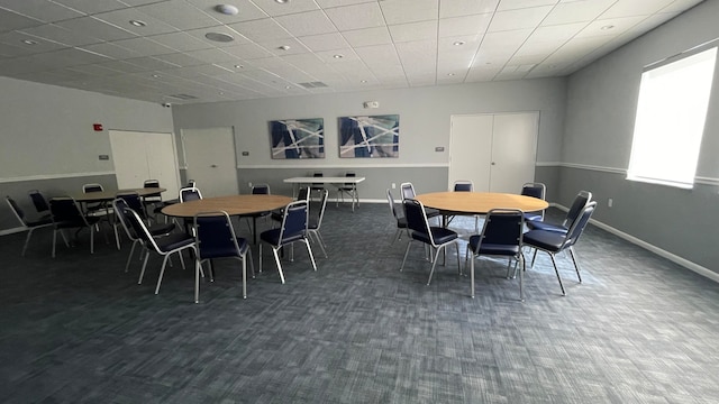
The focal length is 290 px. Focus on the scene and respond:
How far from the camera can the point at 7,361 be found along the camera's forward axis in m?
2.02

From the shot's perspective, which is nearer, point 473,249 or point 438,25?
point 473,249

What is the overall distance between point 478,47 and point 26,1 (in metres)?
5.27

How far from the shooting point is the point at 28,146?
570cm

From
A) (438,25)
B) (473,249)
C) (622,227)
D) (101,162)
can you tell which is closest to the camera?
(473,249)

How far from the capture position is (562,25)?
11.9 ft

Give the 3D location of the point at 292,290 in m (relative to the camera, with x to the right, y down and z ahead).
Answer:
(-0.69, 0.91, 2.96)

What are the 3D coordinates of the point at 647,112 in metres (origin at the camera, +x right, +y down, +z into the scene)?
(4.06, -1.26, 4.06)

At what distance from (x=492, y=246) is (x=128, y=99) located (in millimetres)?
9265

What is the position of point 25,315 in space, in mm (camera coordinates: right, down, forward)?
(-3015, 1029, 2600)

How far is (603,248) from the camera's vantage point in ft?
12.9

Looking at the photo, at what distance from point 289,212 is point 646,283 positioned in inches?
146

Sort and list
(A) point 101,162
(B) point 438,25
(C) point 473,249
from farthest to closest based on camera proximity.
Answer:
(A) point 101,162 > (B) point 438,25 > (C) point 473,249

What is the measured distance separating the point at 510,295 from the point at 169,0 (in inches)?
173

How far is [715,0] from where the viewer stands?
294cm

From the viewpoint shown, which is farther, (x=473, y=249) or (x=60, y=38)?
(x=60, y=38)

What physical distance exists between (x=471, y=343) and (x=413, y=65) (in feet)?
15.7

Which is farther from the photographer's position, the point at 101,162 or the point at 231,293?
the point at 101,162

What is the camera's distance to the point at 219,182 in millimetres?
8891

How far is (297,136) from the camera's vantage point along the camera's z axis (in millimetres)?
8047

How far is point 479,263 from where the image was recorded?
3.56 m

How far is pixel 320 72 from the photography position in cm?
556

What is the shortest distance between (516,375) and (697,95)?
4051 millimetres
